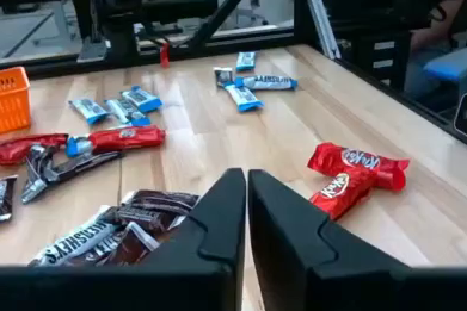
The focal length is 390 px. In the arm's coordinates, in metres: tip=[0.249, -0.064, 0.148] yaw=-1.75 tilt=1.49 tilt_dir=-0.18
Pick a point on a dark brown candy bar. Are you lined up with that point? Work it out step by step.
Dark brown candy bar: at (137, 244)
Where the gripper would land if lowered straight down: below the image
Offset right in the image ≈ -0.076 m
Offset up in the image ≈ 0.139 m
Image right, in the arm's axes = (cos(yaw), sin(yaw)) = (cos(-1.75), sin(-1.75)) = (-0.178, -0.984)
Image up, in the arm's axes = (-sin(yaw), cos(yaw)) = (0.984, -0.178)
Move = offset right × image right + offset up × image up = -0.076 × (-0.178, -0.984) + 0.139 × (0.984, -0.178) = (0.150, 0.050) m
Target = tip + move = (0.249, -0.064) + (0.150, 0.050) = (0.399, -0.014) m
Distance to move = √(0.150² + 0.050²) = 0.158 m
Lined up (within 0.02 m)? 0.158 ≥ 0.02, so no
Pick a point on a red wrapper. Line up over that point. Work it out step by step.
Red wrapper: at (131, 137)
Where the gripper would land if lowered straight down: below the image
Offset right in the image ≈ -0.109 m
Offset up in the image ≈ 0.304 m
Image right, in the arm's axes = (cos(yaw), sin(yaw)) = (cos(-1.75), sin(-1.75)) = (-0.178, -0.984)
Image up, in the arm's axes = (-sin(yaw), cos(yaw)) = (0.984, -0.178)
Move = offset right × image right + offset up × image up = -0.109 × (-0.178, -0.984) + 0.304 × (0.984, -0.178) = (0.319, 0.053) m
Target = tip + move = (0.249, -0.064) + (0.319, 0.053) = (0.568, -0.011) m
Distance to move = √(0.319² + 0.053²) = 0.323 m
Lined up before the move (within 0.02 m)? 0.323 ≥ 0.02, so no
